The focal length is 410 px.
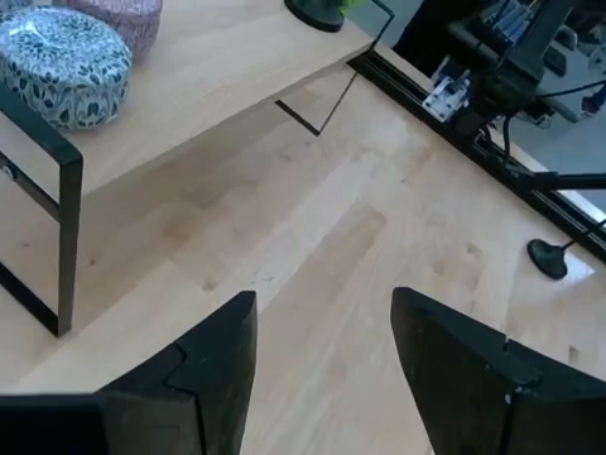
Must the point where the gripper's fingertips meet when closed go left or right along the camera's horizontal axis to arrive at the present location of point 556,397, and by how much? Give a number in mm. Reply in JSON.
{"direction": "right", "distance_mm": 28}

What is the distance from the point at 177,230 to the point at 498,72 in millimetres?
559

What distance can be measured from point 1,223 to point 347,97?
518mm

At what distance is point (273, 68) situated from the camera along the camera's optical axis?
33.9cm

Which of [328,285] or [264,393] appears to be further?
[328,285]

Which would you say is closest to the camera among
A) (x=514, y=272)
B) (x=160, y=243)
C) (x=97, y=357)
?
(x=97, y=357)

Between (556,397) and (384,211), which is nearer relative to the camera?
(556,397)

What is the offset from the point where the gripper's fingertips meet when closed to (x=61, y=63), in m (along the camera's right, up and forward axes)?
(-0.116, 0.096, 0.073)

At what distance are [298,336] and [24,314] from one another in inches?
8.60

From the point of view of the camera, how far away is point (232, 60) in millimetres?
321

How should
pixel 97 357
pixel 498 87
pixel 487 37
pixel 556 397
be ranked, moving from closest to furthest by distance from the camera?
1. pixel 556 397
2. pixel 97 357
3. pixel 498 87
4. pixel 487 37

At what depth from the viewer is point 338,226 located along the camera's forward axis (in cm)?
48.0

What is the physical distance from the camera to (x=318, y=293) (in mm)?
409

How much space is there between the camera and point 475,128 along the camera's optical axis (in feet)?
2.361

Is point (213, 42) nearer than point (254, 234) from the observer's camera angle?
Yes

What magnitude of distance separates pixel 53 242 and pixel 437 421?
1.094ft

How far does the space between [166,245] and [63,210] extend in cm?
18.4

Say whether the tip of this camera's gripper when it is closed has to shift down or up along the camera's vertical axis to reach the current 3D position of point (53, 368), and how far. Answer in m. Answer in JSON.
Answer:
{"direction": "down", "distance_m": 0.077}

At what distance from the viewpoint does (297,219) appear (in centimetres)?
45.8

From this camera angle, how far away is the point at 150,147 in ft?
0.754

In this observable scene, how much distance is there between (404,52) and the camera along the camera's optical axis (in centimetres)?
105.2

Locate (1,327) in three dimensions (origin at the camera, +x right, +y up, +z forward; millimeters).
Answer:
(-209, -70, 270)

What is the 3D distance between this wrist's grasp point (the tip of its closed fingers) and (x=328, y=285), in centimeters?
31.5

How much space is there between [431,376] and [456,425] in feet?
0.035

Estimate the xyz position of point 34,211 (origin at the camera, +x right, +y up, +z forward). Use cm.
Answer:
(-22.5, 1.3, 33.0)

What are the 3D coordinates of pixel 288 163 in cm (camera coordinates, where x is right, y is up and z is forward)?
(-1.9, 7.9, 50.9)

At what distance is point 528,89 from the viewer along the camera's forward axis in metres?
0.652
